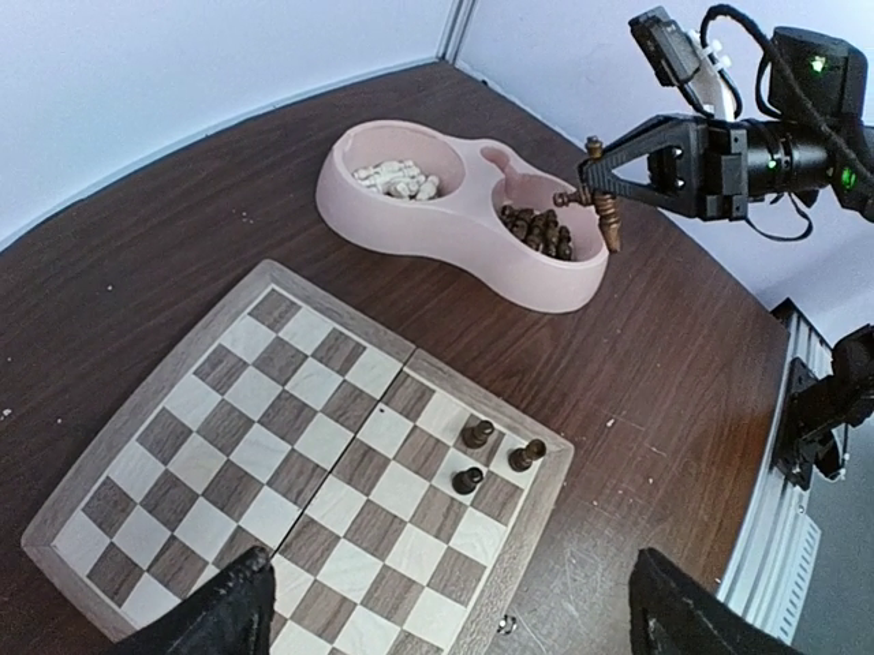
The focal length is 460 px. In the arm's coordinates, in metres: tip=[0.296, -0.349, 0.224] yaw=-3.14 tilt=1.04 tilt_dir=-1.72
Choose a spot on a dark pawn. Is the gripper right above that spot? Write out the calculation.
Dark pawn: at (474, 435)
Where the gripper would land: (373, 599)
Offset right in the image ≈ 0.059 m
Offset up in the image ≈ 0.110 m
Image right, in the arm's axes = (cos(yaw), sin(yaw)) = (cos(-3.14), sin(-3.14)) = (-1.000, -0.002)
Image up, in the arm's axes = (-sin(yaw), cos(yaw)) = (0.002, -1.000)
Move = offset right × image right + offset up × image up = 0.059 × (-1.000, -0.002) + 0.110 × (0.002, -1.000) = (-0.059, -0.110) m
New position = tip + move = (0.296, -0.349) + (-0.059, -0.110) = (0.237, -0.459) m
Length of the move = √((-0.059)² + (-0.110)²) = 0.125 m
Lined up (within 0.02 m)? 0.125 ≥ 0.02, so no
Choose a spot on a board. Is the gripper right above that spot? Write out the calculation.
Board: at (295, 430)
Where the gripper would land: (373, 599)
Offset right in the image ≈ -0.059 m
Offset up in the image ≈ 0.102 m
Image right, in the arm's axes = (cos(yaw), sin(yaw)) = (cos(-3.14), sin(-3.14)) = (-1.000, -0.002)
Image up, in the arm's axes = (-sin(yaw), cos(yaw)) = (0.002, -1.000)
Move = offset right × image right + offset up × image up = -0.059 × (-1.000, -0.002) + 0.102 × (0.002, -1.000) = (0.059, -0.102) m
New position = tip + move = (0.296, -0.349) + (0.059, -0.102) = (0.355, -0.451) m
Length of the move = √(0.059² + (-0.102)²) = 0.118 m
Lined up (within 0.02 m)? 0.118 ≥ 0.02, so no
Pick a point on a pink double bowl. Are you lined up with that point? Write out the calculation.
Pink double bowl: at (454, 228)
Where the gripper would land: (373, 599)
Offset right in the image ≈ 0.042 m
Offset up in the image ≈ 0.300 m
Image right, in the arm's axes = (cos(yaw), sin(yaw)) = (cos(-3.14), sin(-3.14)) = (-1.000, -0.002)
Image up, in the arm's axes = (-sin(yaw), cos(yaw)) = (0.002, -1.000)
Move = offset right × image right + offset up × image up = 0.042 × (-1.000, -0.002) + 0.300 × (0.002, -1.000) = (-0.041, -0.300) m
New position = tip + move = (0.296, -0.349) + (-0.041, -0.300) = (0.255, -0.649) m
Length of the move = √((-0.041)² + (-0.300)²) = 0.303 m
Lined up (within 0.02 m)? 0.303 ≥ 0.02, so no
